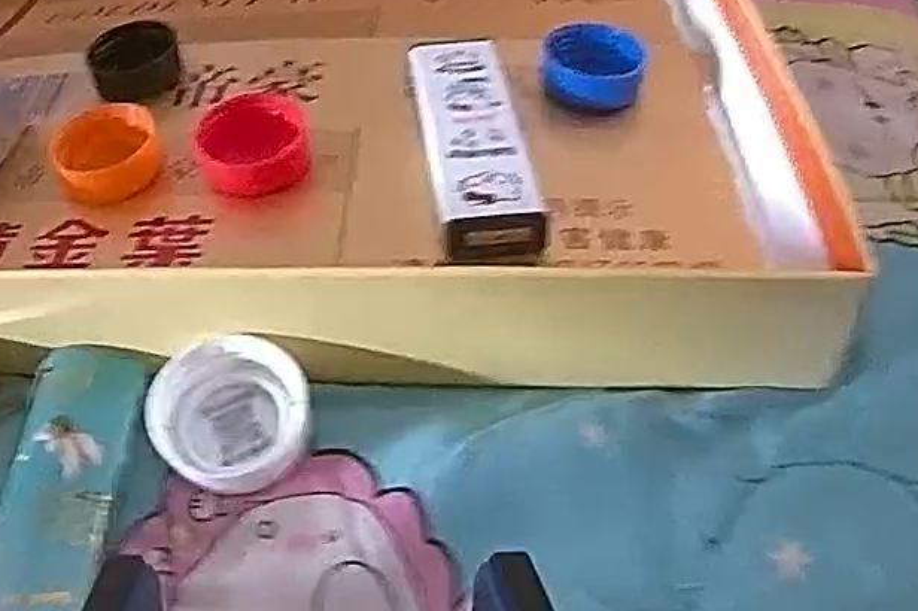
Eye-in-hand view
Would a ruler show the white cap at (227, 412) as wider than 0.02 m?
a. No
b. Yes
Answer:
b. Yes
